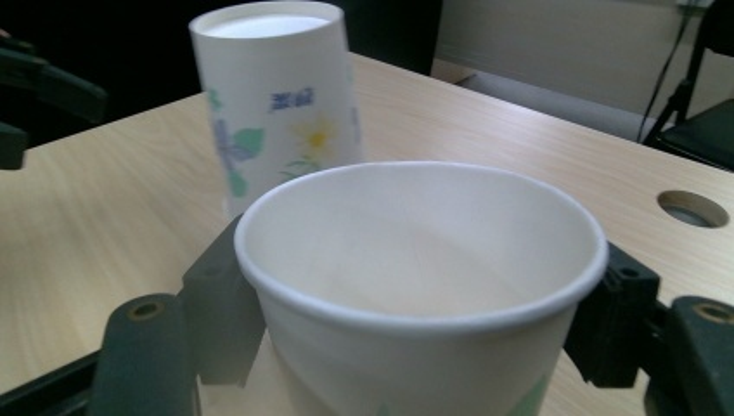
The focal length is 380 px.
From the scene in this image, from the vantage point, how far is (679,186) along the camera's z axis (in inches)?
13.43

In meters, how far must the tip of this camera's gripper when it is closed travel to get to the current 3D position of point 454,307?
0.033

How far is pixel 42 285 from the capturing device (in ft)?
0.894

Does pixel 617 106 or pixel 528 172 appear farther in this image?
pixel 617 106

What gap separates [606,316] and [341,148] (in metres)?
0.105

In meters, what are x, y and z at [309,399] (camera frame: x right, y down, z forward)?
(-0.011, 0.035, 0.069)

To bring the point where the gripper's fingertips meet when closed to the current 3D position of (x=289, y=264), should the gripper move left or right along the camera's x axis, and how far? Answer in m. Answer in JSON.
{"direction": "left", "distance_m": 0.028}

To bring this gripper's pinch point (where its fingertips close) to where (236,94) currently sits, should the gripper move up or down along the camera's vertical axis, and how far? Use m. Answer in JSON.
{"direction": "up", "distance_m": 0.044}

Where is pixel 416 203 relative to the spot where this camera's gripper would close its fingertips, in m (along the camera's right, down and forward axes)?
(0.007, -0.008, 0.004)

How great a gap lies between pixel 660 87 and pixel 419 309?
157.5cm

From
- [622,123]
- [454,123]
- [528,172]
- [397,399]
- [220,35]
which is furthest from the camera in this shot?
[622,123]

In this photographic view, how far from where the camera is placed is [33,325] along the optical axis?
0.247 metres

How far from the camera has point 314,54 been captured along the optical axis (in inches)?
4.96

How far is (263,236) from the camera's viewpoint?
3.33 inches

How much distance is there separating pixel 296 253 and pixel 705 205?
1.279ft

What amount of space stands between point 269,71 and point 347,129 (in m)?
0.039

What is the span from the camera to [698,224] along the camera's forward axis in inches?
12.61

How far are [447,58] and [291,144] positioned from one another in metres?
1.866

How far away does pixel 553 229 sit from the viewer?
3.33 inches

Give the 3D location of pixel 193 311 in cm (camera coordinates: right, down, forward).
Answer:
(-3.2, 1.9, 6.9)

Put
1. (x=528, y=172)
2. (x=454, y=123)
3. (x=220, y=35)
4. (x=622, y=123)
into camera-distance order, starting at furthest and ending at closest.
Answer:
1. (x=622, y=123)
2. (x=454, y=123)
3. (x=528, y=172)
4. (x=220, y=35)

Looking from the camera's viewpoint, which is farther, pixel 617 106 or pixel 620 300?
pixel 617 106

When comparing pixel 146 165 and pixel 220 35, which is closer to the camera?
pixel 220 35

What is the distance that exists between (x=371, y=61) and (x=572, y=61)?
1.173 metres

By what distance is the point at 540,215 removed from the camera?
0.088 meters

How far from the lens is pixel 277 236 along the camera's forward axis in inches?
3.51

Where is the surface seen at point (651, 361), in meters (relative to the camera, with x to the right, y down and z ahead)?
(0.054, 0.029, 0.070)
